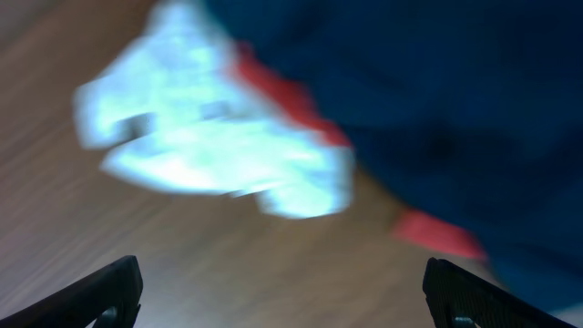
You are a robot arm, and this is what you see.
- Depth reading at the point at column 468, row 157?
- It's 18.6 centimetres away.
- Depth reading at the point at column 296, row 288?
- That's 19.4 centimetres.
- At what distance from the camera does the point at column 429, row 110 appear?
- About 19.3 centimetres from the camera.
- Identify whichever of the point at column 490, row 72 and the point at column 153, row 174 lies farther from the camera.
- It would be the point at column 153, row 174.
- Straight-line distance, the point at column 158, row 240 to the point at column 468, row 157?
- Approximately 22.1 centimetres.
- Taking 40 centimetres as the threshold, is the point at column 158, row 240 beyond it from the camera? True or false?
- false
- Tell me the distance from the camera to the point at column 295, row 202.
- The camera is 19.5 centimetres from the point at column 295, row 202.
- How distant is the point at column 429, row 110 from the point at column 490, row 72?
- About 4.2 centimetres, straight-line.
